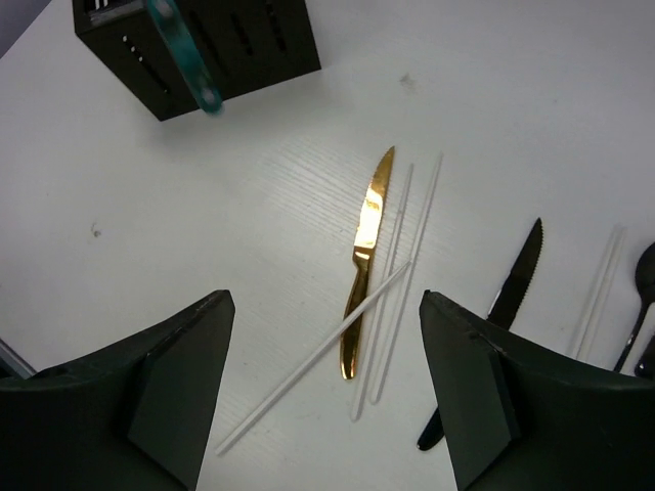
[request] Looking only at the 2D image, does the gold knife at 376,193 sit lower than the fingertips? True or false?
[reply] false
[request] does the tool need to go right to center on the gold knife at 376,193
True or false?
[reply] true
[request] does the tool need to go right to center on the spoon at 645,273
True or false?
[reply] true
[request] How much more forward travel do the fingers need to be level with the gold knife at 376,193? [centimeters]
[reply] 20.1
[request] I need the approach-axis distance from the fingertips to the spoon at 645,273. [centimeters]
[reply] 10.8
